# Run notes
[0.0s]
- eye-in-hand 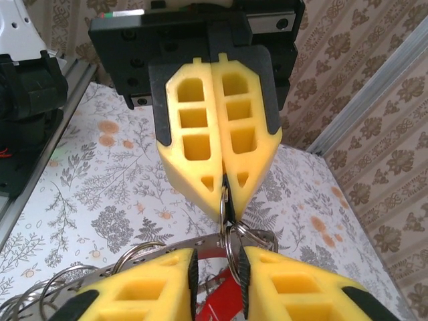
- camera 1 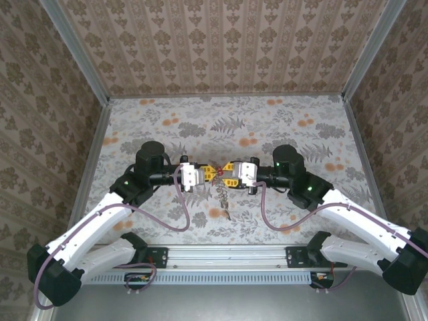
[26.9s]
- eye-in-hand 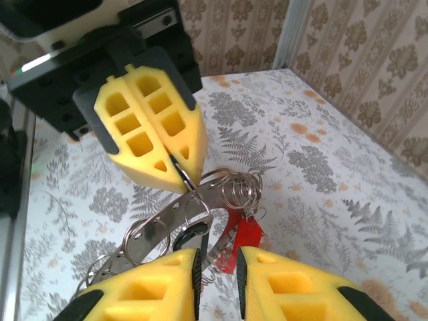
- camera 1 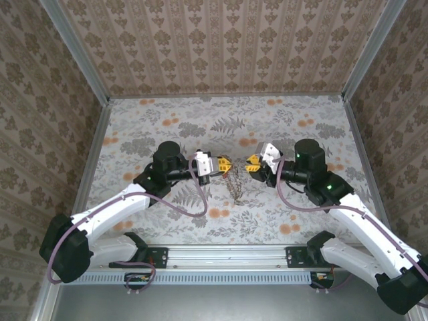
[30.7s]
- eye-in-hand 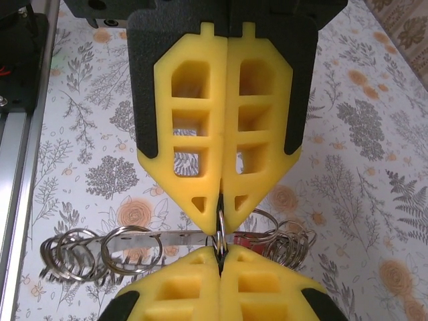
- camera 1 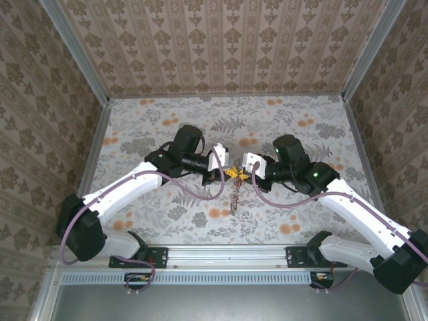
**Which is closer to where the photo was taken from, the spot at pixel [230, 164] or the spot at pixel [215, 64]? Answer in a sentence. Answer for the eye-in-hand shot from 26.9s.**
That's the spot at pixel [230, 164].

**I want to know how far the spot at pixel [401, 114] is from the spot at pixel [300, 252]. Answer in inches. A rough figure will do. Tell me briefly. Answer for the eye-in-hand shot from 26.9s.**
Approximately 17 inches.

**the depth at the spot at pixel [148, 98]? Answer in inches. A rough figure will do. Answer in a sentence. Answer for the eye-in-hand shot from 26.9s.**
Its depth is about 5 inches.

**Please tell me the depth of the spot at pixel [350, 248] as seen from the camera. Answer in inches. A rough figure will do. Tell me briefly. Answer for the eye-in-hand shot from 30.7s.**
Around 13 inches.

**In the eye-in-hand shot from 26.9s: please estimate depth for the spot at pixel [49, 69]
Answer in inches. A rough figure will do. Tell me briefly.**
Looks like 5 inches.

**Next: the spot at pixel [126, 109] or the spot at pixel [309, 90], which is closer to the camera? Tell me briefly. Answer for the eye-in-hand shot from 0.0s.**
The spot at pixel [126, 109].

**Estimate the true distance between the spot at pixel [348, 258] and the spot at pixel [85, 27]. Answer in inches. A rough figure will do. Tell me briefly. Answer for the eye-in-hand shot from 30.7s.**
Estimated: 21 inches.

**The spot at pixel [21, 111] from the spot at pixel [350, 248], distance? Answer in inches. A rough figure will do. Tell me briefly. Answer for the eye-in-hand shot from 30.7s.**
About 19 inches, straight-line.

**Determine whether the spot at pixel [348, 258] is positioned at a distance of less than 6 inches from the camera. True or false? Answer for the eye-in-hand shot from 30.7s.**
False

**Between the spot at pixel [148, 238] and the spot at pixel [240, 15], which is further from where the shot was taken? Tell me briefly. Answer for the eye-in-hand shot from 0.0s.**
The spot at pixel [148, 238].

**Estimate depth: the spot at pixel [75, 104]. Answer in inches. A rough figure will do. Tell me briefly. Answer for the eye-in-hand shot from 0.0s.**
Approximately 21 inches.

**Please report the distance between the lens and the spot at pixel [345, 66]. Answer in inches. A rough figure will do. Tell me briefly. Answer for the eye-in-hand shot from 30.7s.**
About 21 inches.

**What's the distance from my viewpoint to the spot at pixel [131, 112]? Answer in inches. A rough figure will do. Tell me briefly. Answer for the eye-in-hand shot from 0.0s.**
Depth: 23 inches.

